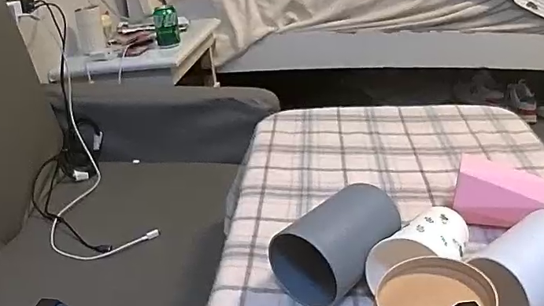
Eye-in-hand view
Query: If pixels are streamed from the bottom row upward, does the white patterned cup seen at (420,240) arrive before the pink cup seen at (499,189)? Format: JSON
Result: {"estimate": "yes"}
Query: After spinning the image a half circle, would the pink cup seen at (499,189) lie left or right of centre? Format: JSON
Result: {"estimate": "left"}
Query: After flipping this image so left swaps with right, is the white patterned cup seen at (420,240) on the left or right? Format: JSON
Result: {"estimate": "left"}
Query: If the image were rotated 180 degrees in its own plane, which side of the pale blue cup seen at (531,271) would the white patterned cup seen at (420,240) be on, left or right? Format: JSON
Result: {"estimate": "right"}
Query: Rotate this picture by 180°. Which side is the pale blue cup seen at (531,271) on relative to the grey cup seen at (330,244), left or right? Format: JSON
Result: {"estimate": "left"}
